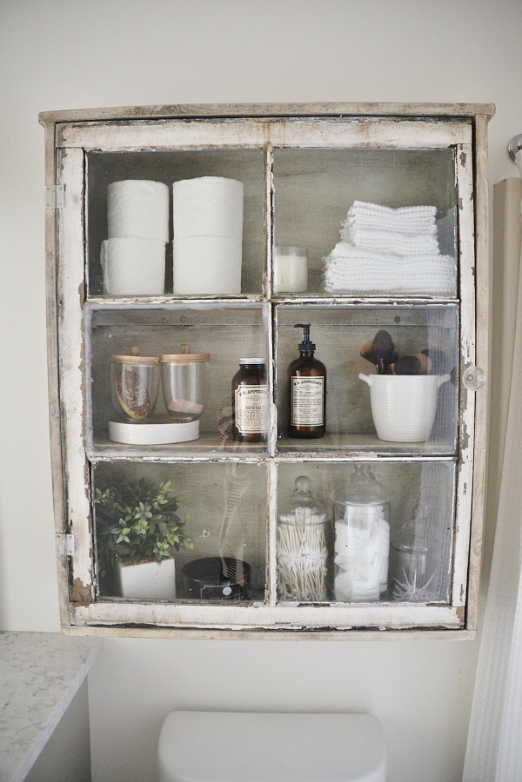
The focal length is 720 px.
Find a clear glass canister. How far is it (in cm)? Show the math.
Position in the image: (362, 538)
Edge pixels: (358, 600), (365, 465)
Apparent size = sqrt((365 - 358)**2 + (600 - 465)**2) = 135 px
Actual size ~ 22.5 cm
Depth = focal length * actual size / apparent size = 720 * 22.5 / 135 = 120.0 cm
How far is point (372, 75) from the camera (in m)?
1.32
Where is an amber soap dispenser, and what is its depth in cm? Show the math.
Position in the image: (307, 391)
Edge pixels: (305, 323), (308, 437)
Apparent size = sqrt((308 - 305)**2 + (437 - 323)**2) = 114 px
Actual size ~ 18.6 cm
Depth = focal length * actual size / apparent size = 720 * 18.6 / 114 = 117.5 cm
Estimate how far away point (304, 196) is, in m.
1.15
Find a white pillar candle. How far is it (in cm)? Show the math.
Position in the image: (290, 269)
Edge pixels: (290, 247), (291, 292)
Apparent size = sqrt((291 - 290)**2 + (292 - 247)**2) = 45 px
Actual size ~ 7.2 cm
Depth = focal length * actual size / apparent size = 720 * 7.2 / 45 = 115.2 cm
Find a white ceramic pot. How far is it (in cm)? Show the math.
Position in the image: (404, 405)
Edge pixels: (372, 415), (449, 379)
Apparent size = sqrt((449 - 372)**2 + (415 - 379)**2) = 85 px
Actual size ~ 13.7 cm
Depth = focal length * actual size / apparent size = 720 * 13.7 / 85 = 116.0 cm
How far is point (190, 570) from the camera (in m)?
1.20
